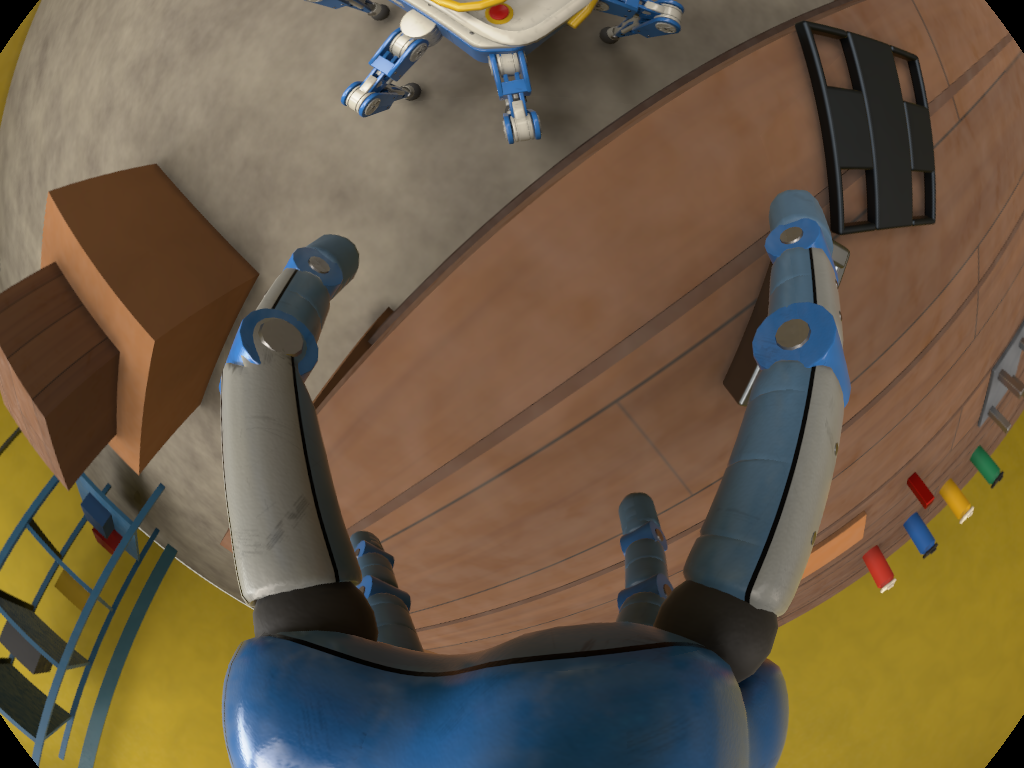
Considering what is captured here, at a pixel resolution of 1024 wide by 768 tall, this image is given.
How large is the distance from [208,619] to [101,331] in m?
3.544

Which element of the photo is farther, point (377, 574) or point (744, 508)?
point (377, 574)

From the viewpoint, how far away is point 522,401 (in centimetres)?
23.6

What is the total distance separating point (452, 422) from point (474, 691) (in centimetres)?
22.5

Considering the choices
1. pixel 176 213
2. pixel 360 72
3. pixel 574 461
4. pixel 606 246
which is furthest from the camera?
pixel 176 213

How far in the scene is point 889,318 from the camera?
0.622 ft

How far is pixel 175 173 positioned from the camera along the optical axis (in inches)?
26.94

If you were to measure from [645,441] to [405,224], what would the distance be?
0.832 meters

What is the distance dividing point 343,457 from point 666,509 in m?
0.282

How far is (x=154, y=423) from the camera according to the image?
2.482 feet

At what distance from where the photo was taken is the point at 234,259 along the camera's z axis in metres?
0.834

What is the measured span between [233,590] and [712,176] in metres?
4.147

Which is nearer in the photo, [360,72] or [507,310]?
[507,310]

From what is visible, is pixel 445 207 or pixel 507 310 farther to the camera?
pixel 445 207

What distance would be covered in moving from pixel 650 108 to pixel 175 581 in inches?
173.95

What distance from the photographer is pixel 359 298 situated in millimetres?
958

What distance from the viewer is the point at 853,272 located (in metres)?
0.175

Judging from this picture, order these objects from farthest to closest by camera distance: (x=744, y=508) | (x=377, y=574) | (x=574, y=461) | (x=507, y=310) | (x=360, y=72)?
1. (x=360, y=72)
2. (x=574, y=461)
3. (x=507, y=310)
4. (x=377, y=574)
5. (x=744, y=508)

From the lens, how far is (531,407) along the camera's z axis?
9.34 inches

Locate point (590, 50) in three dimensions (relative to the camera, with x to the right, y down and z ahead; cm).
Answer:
(18.6, -78.8, 60.0)

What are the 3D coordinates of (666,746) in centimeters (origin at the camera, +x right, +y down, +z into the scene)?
(1.2, 2.7, 1.6)

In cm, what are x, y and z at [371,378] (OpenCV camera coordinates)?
(-9.2, -0.4, 22.8)

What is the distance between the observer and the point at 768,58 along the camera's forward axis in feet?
0.361
